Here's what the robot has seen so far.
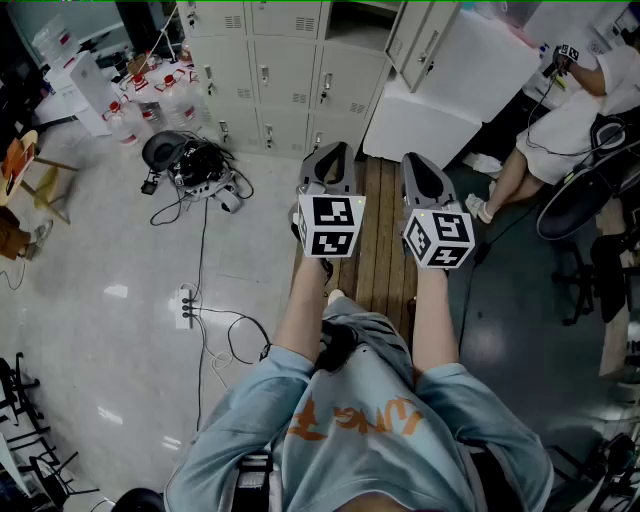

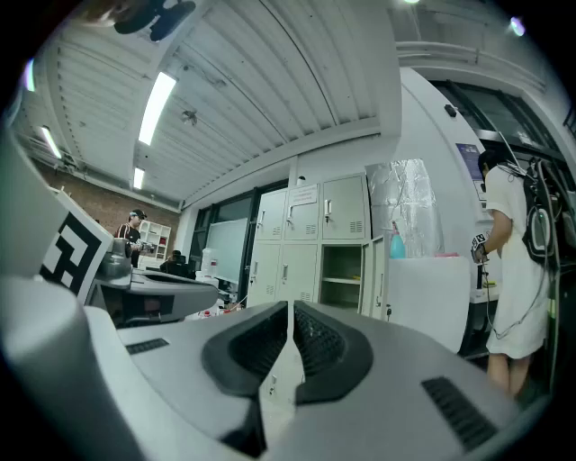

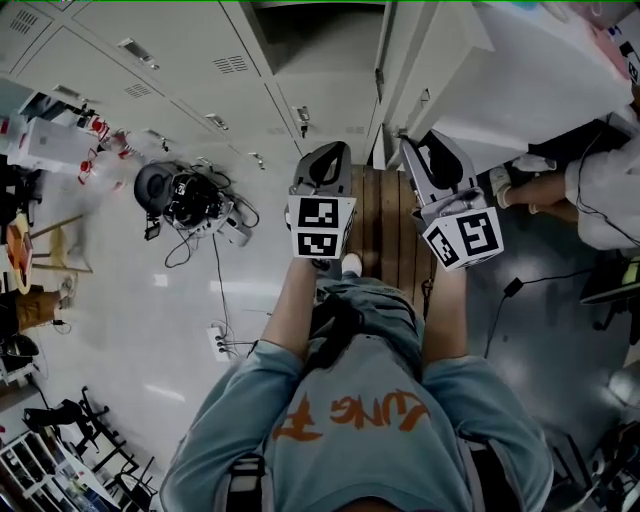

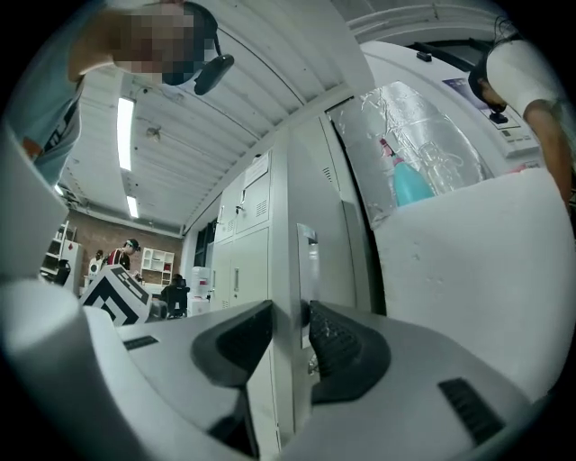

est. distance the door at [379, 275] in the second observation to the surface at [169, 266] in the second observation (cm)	345.1
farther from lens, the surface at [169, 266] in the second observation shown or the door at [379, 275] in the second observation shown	surface at [169, 266] in the second observation shown
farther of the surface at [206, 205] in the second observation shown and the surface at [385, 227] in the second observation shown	surface at [206, 205] in the second observation shown
